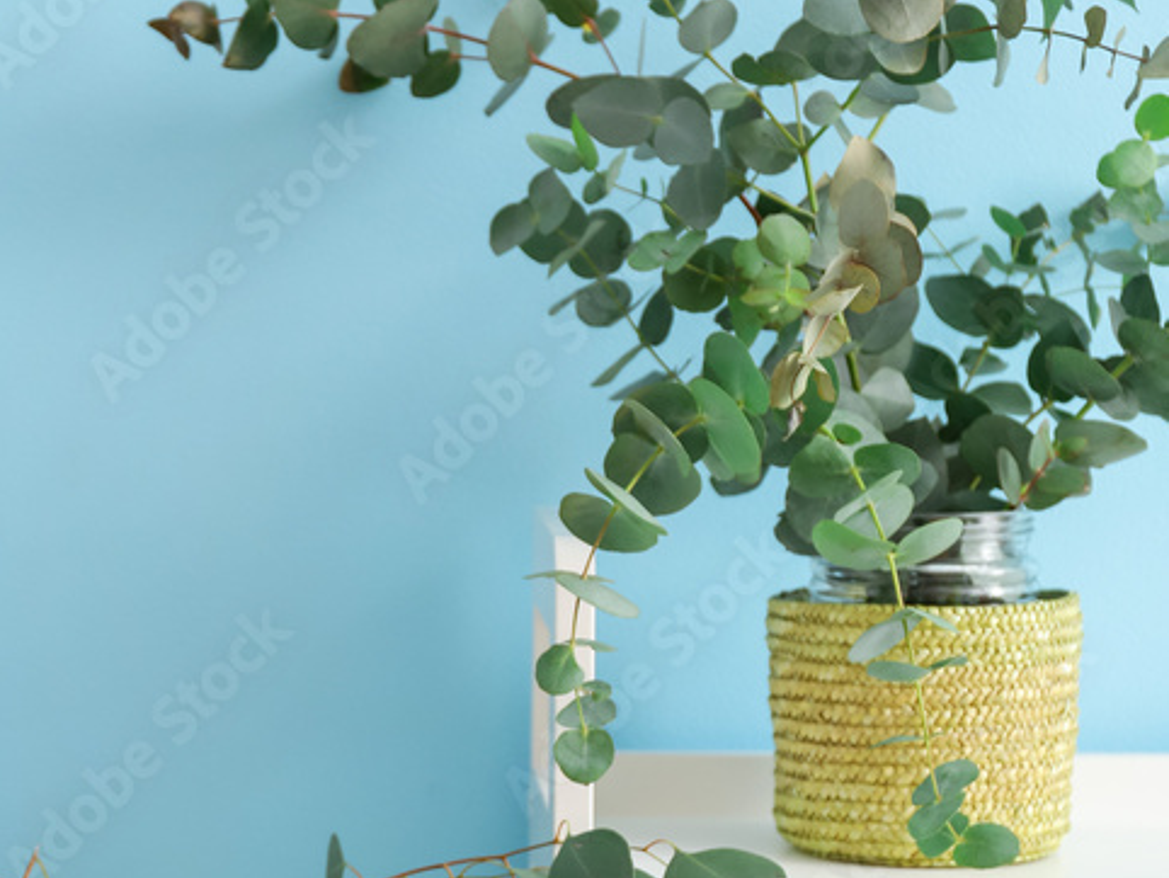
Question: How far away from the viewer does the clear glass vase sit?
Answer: 1.68 m.

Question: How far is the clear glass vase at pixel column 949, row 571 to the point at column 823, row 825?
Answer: 0.14 m.

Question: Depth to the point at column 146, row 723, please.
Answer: 1.92 m.

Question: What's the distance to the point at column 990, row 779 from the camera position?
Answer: 1.66 m.

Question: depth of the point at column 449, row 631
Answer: 1.91 m.

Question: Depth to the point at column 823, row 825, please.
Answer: 1.68 m.

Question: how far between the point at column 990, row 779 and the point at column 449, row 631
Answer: 0.37 m.

